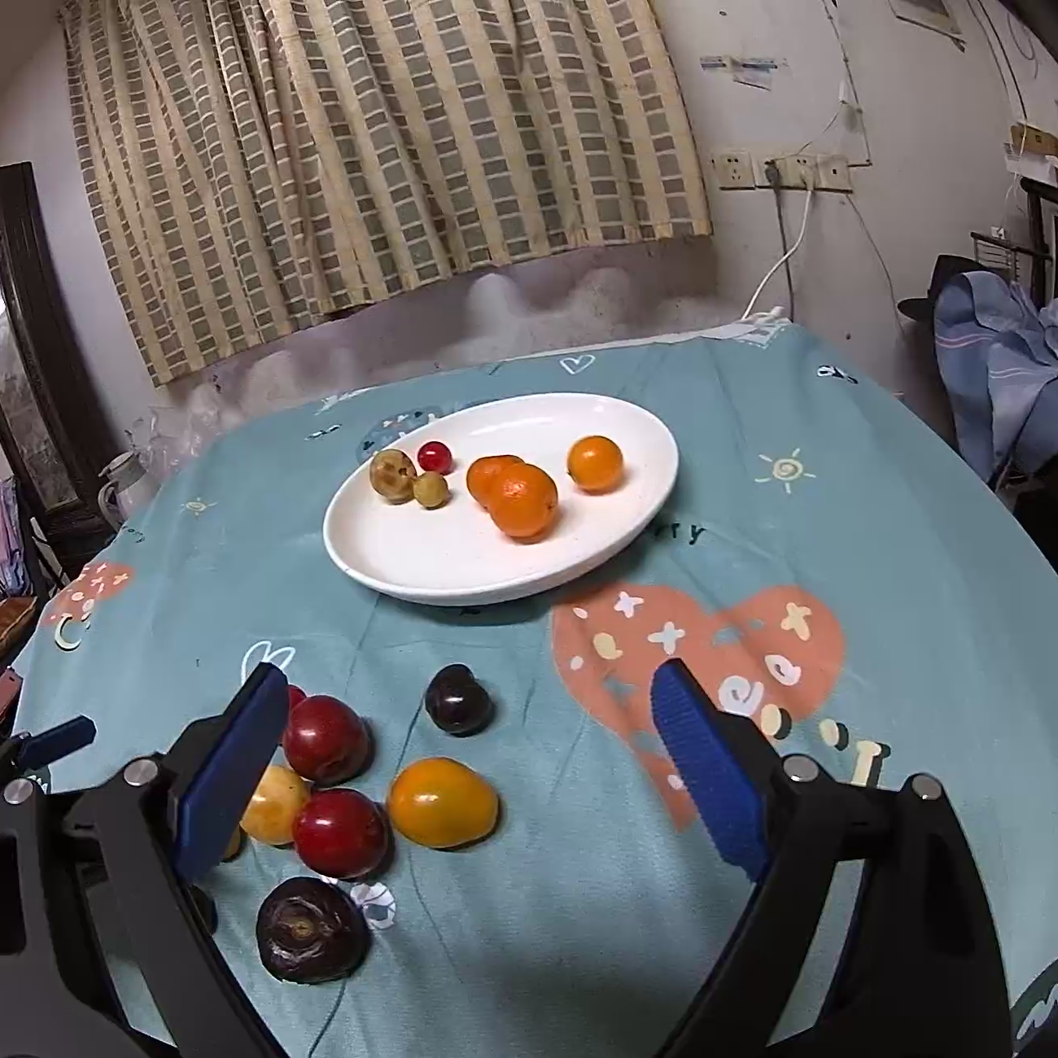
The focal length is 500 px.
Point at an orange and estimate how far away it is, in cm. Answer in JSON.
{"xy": [595, 465], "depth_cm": 32.7}
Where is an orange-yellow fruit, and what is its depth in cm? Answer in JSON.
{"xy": [482, 472], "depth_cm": 34.3}
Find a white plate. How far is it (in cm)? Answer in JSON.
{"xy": [446, 556], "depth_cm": 33.3}
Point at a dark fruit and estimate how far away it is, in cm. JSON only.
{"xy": [310, 931], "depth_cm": 13.6}
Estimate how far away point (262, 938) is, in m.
0.135
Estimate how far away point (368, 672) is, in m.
0.268
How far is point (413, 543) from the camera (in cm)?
35.4
